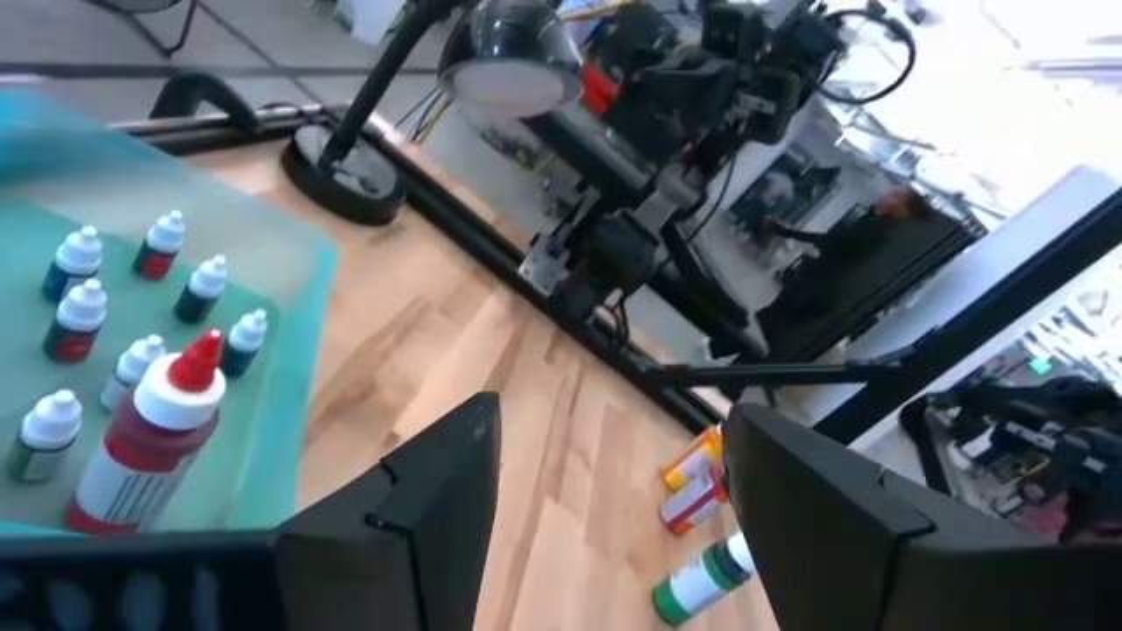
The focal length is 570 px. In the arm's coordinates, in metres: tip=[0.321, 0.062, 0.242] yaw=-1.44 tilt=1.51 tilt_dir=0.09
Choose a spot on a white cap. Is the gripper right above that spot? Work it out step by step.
White cap: pixel (183, 388)
Going straight down, the gripper lands: below the picture
Offset right in the picture ≈ -0.094 m
Offset up in the picture ≈ 0.090 m
Picture right, in the arm's axes = (cos(yaw), sin(yaw)) = (cos(-1.44), sin(-1.44)) = (0.130, -0.991)
Picture up, in the arm's axes = (-sin(yaw), cos(yaw)) = (0.991, 0.130)
Move = offset right × picture right + offset up × picture up = -0.094 × (0.130, -0.991) + 0.090 × (0.991, 0.130) = (0.077, 0.105) m
New position = tip + move = (0.321, 0.062) + (0.077, 0.105) = (0.398, 0.167) m
Distance to move = √(0.077² + 0.105²) = 0.130 m
Lined up (within 0.02 m)? 0.130 ≥ 0.02, so no
